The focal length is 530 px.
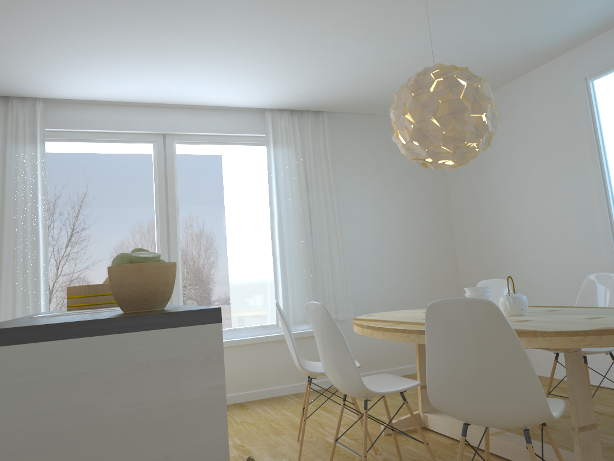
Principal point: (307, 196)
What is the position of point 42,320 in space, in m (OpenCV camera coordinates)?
(-0.78, 0.36, 1.57)

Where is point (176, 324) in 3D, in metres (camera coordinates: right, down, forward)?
(-0.33, 0.32, 1.34)

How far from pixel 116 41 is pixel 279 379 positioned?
3.18 m

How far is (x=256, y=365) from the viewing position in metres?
4.81

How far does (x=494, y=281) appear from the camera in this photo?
4139 millimetres

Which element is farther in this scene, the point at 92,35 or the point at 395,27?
the point at 395,27

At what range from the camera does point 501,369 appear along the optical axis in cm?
178

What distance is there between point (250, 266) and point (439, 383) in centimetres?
328

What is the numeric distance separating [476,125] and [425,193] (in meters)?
2.92

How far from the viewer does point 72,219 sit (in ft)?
14.9

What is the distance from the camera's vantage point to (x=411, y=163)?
5.82 metres

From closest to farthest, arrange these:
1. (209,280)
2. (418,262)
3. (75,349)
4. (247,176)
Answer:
(75,349) → (209,280) → (247,176) → (418,262)

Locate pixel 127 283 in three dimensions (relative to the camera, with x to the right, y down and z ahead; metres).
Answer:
(-0.52, 0.25, 1.55)

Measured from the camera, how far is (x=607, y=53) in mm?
4086

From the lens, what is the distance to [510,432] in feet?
10.5

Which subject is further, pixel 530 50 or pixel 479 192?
pixel 479 192

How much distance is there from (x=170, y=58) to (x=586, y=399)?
3343 millimetres

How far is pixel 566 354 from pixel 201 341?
1.83 meters

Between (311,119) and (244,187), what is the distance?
981 millimetres

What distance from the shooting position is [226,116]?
513 cm

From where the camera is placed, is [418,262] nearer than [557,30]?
No

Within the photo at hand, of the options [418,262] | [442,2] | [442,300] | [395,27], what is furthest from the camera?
[418,262]

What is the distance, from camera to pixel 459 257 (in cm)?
578
